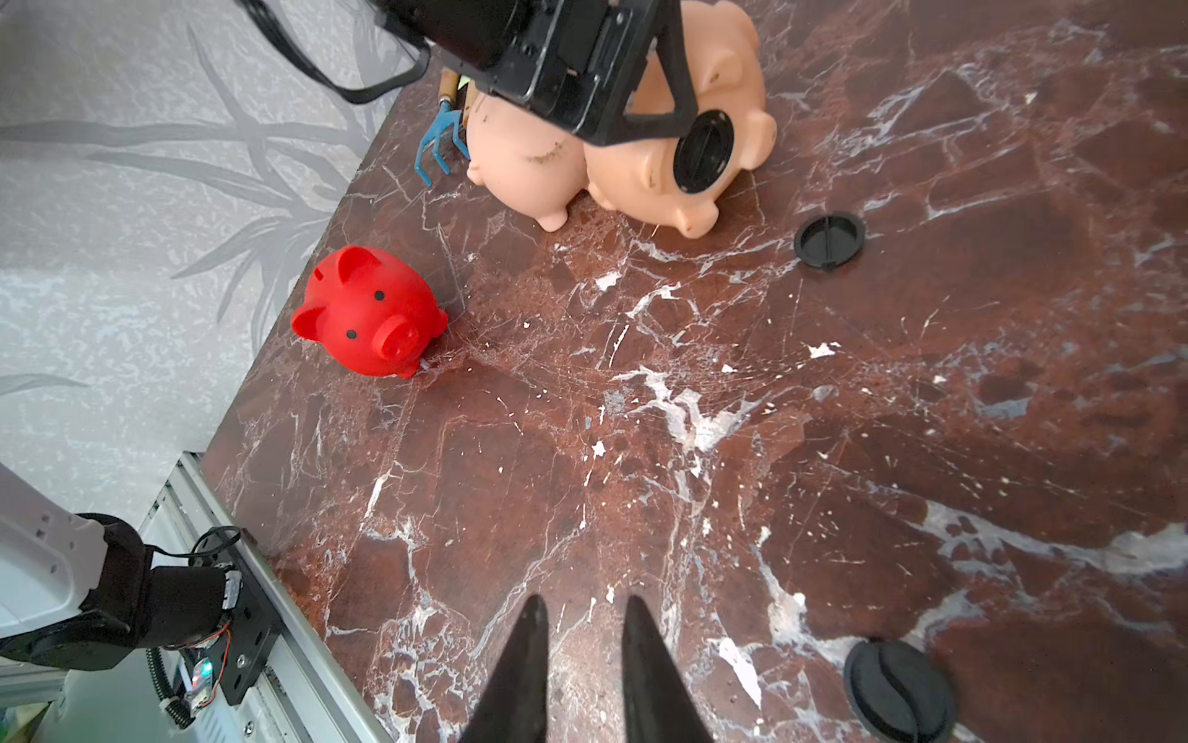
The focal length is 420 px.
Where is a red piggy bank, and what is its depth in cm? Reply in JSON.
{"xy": [369, 311], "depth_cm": 33.5}
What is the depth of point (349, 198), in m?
0.645
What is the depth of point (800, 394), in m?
0.231
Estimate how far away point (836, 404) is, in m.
0.220
